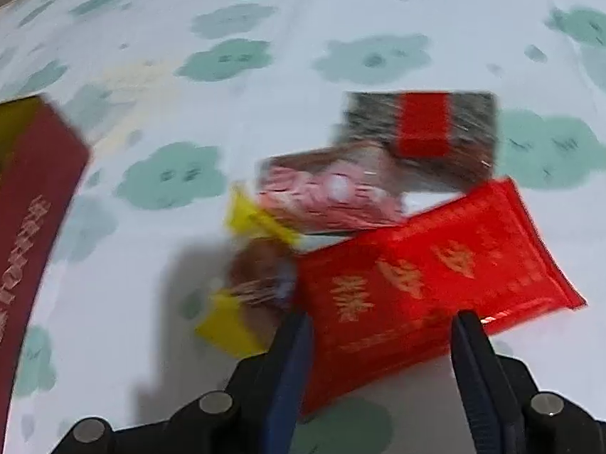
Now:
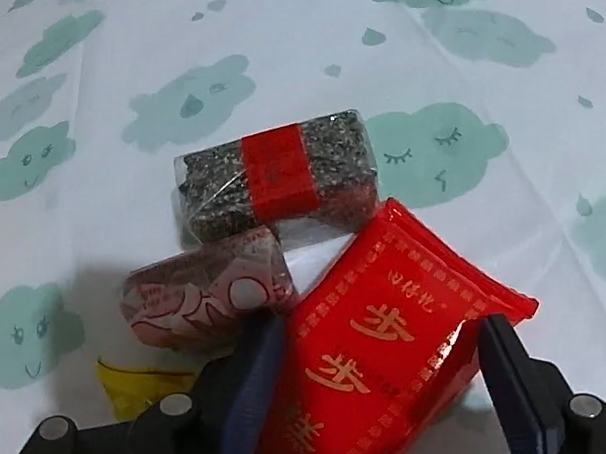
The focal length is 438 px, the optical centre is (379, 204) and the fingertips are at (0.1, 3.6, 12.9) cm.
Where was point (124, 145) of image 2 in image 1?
[311, 71]
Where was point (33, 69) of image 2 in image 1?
out of view
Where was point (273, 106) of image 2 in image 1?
[438, 79]
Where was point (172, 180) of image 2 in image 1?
[340, 105]
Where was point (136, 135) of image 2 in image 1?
[323, 67]
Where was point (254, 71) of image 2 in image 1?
[432, 50]
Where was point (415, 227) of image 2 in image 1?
[515, 201]
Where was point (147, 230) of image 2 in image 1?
[307, 132]
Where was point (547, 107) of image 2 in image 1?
out of view
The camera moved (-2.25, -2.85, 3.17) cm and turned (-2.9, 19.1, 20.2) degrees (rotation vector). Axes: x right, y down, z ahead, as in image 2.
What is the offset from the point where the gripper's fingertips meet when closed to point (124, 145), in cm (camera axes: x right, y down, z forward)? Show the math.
Match in image 1: (311, 71)
Lens distortion: large, but it has little effect on this depth
With the camera's turn undone = (311, 71) rotated by (2.9, -19.1, -20.2) degrees = (92, 91)
Shift in y = 91 - 145 = -54 px
Pixels from centre = 91 - 204 = -113 px
Depth = (focal length × move down - pixels from centre × move ahead) / shift = (438 × (-2.85) - (-113) × 3.17) / (-54) = (-1248.3 - (-358.21)) / (-54) = -890.09 / (-54) = 16.5 cm
Right of the camera ≈ -11.0 cm
Down from the camera ≈ -2.6 cm
From the fingertips = (right, down, depth) - fingertips = (-11.0, -2.6, 16.5) - (0.1, 3.6, 12.9) = (-11.1, -6.2, 3.6) cm
Between the fingers? no
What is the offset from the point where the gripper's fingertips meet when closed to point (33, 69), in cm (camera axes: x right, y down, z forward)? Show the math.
Match in image 1: out of view, so can't triangulate
Depth by eye ≈ 20.2 cm
Right of the camera ≈ -21.8 cm
Down from the camera ≈ -8.5 cm
From the fingertips = (right, down, depth) - fingertips = (-21.8, -8.5, 20.2) - (0.1, 3.6, 12.9) = (-21.9, -12.1, 7.3) cm
Between the fingers? no
